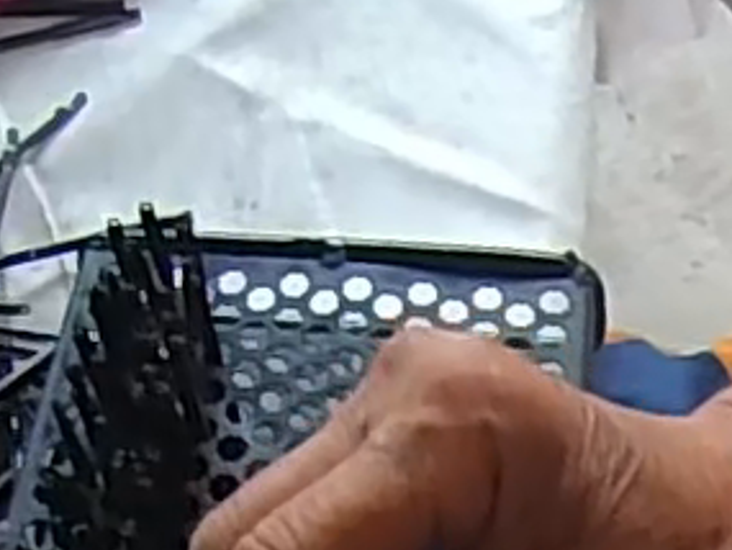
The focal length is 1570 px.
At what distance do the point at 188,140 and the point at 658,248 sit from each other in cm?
74.0

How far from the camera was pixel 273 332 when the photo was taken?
0.43 metres

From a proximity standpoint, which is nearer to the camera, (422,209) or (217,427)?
(217,427)

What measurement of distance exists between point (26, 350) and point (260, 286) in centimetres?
10.9

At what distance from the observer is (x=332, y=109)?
582 millimetres

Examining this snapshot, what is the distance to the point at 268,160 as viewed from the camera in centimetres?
56.6

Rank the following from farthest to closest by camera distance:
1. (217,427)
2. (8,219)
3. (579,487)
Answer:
(8,219) > (217,427) > (579,487)

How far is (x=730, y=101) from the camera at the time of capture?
1.32 m

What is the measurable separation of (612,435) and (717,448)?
32 mm

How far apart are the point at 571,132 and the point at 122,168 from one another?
6.43 inches

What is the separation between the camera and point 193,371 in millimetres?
421

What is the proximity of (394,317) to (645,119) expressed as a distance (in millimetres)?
929

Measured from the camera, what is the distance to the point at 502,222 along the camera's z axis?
1.802 feet

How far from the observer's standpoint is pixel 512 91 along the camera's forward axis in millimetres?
587

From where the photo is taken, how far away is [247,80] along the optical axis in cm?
58.8

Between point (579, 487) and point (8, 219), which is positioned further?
point (8, 219)

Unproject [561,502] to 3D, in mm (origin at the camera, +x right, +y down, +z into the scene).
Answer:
(32, 38, 266)

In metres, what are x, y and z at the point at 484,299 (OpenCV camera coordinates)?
(0.032, 0.007, 0.431)

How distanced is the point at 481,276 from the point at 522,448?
0.17 m

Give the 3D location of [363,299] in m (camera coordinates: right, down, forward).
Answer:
(-0.001, 0.007, 0.433)

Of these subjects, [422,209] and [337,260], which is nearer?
[337,260]

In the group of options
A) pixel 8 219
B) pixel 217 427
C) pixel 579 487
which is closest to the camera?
pixel 579 487

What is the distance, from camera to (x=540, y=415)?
0.878 feet
